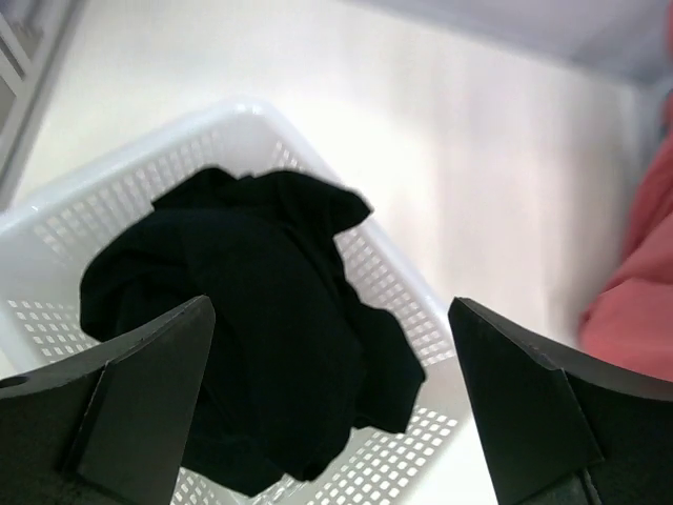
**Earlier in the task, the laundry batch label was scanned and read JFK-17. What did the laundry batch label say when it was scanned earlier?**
The laundry batch label read JFK-17.

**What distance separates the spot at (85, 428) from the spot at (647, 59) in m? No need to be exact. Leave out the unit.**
0.89

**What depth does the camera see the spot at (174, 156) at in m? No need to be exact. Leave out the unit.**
0.35

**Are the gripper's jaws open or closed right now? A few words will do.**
Open, jaws apart

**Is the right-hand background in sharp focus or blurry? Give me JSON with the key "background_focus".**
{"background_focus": "blurry"}

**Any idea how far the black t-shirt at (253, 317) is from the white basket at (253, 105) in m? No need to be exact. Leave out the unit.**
0.21

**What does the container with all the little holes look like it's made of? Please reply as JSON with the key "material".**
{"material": "plastic"}

